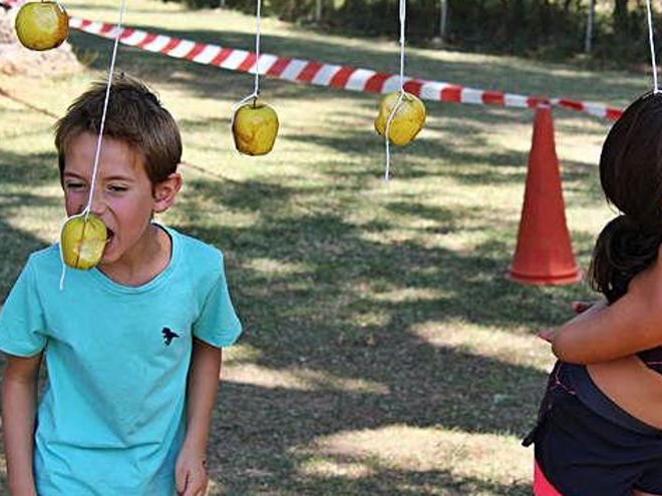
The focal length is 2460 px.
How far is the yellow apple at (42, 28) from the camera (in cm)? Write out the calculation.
Opposite edges: (14, 25), (69, 25)
Physical size ≈ 9.3 cm
Size in the image = 69 − 14 = 55 px
Depth = focal length × physical size ÷ size in the image = 2460 × 9.3 ÷ 55 = 416.0 cm
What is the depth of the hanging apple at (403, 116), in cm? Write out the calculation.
Opposite edges: (397, 91), (397, 146)
Physical size ≈ 9.7 cm
Size in the image = 146 − 91 = 55 px
Depth = focal length × physical size ÷ size in the image = 2460 × 9.7 ÷ 55 = 433.9 cm
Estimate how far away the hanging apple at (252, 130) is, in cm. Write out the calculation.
Opposite edges: (253, 98), (253, 156)
Physical size ≈ 10.2 cm
Size in the image = 156 − 98 = 58 px
Depth = focal length × physical size ÷ size in the image = 2460 × 10.2 ÷ 58 = 432.6 cm
